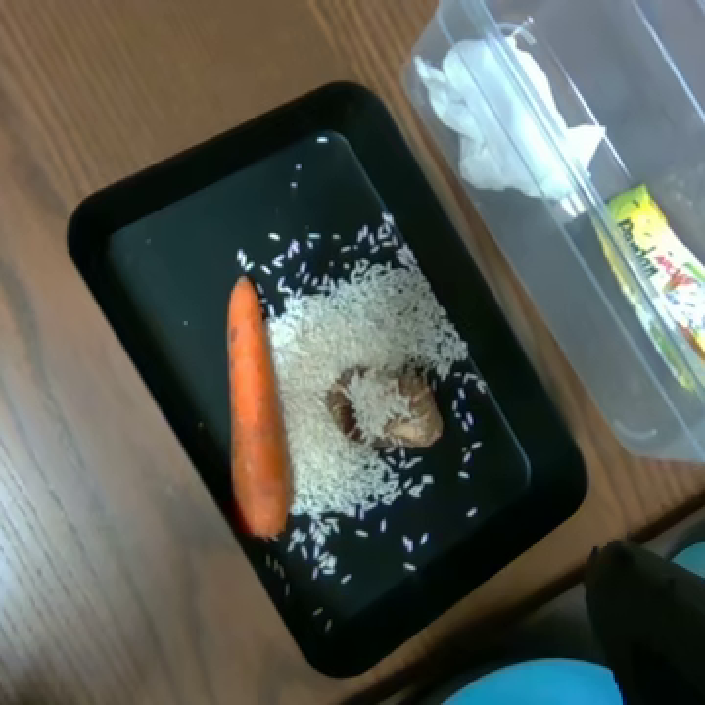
my fingertips and the carrot at x=255, y=431: how far apart?
1: 232 millimetres 2: 122 millimetres
1: 232 millimetres
lateral delta fingertips to the loose rice grains at x=343, y=322
1: 30 millimetres to the right 2: 30 millimetres to the left
1: 30 millimetres to the right
What's the depth to the loose rice grains at x=343, y=322?
1: 365 millimetres 2: 90 millimetres 3: 45 millimetres 4: 182 millimetres
1: 365 millimetres
